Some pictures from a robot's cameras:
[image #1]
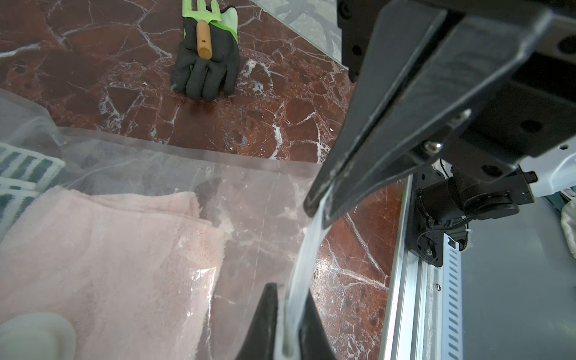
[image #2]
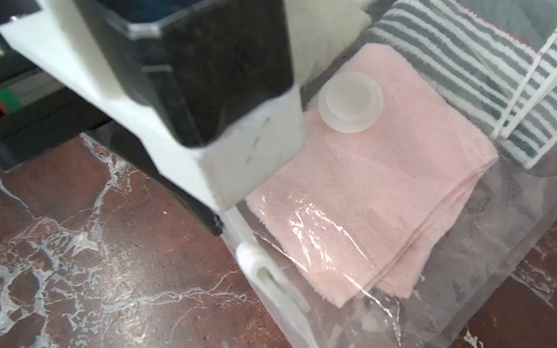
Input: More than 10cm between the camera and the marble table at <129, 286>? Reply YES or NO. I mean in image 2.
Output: YES
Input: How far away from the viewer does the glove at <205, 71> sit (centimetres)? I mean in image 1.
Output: 33.7cm
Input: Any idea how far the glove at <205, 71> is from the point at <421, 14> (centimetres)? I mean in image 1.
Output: 34.4cm
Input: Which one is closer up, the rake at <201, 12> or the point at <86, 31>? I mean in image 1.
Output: the point at <86, 31>
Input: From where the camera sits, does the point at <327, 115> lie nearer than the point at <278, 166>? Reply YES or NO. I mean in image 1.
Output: NO
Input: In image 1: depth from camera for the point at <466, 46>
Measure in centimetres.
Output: 6.1cm
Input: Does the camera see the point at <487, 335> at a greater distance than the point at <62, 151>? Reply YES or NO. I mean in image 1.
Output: YES
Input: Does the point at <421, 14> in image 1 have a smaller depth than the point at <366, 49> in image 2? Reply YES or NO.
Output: YES
